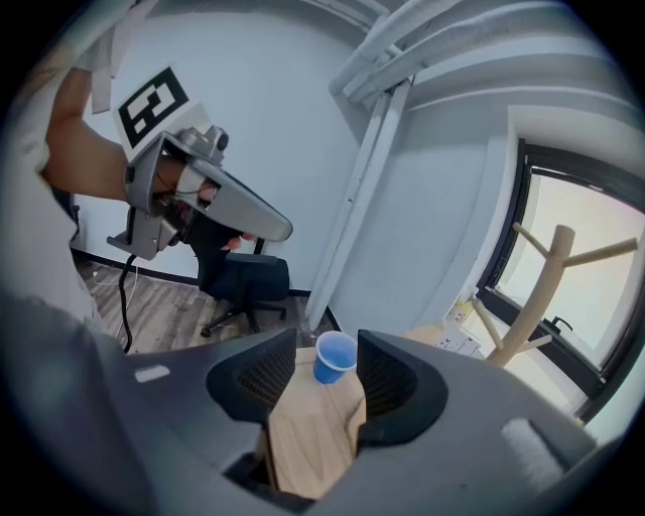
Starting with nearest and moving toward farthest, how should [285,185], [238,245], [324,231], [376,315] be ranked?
[238,245] → [376,315] → [285,185] → [324,231]

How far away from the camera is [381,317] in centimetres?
86.9

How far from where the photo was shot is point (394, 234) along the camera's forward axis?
89.0 centimetres

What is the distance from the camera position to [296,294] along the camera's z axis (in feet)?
5.198

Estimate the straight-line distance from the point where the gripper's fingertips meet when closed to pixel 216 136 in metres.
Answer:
0.197

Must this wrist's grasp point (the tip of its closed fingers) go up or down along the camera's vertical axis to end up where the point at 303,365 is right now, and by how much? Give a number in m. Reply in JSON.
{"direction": "down", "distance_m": 0.152}

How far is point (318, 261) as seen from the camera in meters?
1.531

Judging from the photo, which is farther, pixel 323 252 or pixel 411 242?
pixel 323 252

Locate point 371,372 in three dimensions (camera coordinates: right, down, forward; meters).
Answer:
(0.027, 0.069, 0.074)

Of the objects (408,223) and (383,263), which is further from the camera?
(383,263)

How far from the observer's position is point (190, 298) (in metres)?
1.035

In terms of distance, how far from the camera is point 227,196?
9.8cm

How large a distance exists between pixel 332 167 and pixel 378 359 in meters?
1.402

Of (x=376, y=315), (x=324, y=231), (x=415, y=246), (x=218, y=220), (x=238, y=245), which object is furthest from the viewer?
(x=324, y=231)

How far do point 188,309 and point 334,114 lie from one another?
2.010 meters

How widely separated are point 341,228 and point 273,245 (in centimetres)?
64.5

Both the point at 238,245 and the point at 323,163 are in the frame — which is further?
the point at 323,163

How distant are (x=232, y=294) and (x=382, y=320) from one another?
90.3 cm

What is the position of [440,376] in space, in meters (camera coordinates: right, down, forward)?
(0.041, 0.043, 0.038)

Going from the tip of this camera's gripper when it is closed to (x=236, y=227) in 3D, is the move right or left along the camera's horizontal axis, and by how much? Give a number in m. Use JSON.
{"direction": "left", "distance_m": 0.067}

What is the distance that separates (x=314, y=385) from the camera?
214 millimetres

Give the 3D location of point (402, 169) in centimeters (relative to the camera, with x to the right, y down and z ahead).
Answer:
(51.7, -57.6, 88.1)

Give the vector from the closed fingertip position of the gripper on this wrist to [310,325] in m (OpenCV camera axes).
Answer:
(-0.120, 0.549, 1.137)

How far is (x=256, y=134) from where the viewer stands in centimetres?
92.2

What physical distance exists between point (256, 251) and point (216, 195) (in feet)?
4.073

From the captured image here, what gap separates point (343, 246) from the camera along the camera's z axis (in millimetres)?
1003

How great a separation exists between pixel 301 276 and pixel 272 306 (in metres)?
0.443
